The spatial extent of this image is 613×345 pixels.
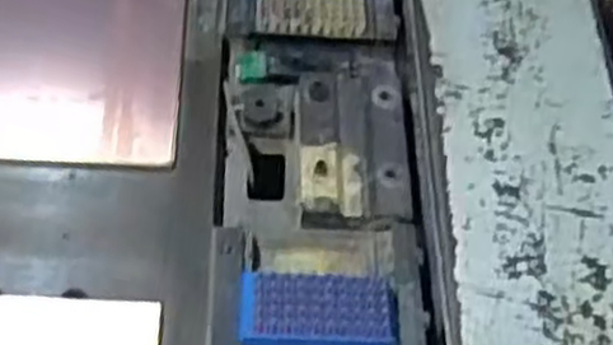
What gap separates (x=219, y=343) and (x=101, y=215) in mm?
144

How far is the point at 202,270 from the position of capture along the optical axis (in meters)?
0.701

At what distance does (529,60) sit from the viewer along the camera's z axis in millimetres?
797

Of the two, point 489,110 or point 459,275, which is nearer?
point 459,275

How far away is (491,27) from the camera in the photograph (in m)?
0.816

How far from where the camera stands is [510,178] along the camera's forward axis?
723 mm

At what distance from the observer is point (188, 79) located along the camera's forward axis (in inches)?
32.77

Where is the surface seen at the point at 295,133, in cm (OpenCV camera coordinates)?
(-1.0, -3.4, 81.1)

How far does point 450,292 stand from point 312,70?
0.274m

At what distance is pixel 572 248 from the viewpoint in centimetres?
69.0

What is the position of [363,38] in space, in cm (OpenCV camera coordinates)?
(5.2, -12.2, 86.1)

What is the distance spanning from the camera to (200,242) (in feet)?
2.339

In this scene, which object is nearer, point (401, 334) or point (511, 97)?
point (401, 334)

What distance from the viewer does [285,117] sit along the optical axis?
0.832 metres

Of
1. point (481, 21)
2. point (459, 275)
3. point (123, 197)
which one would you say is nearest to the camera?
point (459, 275)

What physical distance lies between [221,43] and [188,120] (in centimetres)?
9.9

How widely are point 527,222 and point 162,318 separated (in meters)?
0.280

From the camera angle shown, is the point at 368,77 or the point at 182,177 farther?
the point at 368,77

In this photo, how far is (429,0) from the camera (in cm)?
82.5

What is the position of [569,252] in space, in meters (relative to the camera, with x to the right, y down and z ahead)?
(0.193, 0.059, 0.688)

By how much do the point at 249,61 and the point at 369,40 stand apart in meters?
0.112

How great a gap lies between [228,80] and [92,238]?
208 millimetres

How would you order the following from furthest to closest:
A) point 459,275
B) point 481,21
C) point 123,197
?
point 481,21
point 123,197
point 459,275
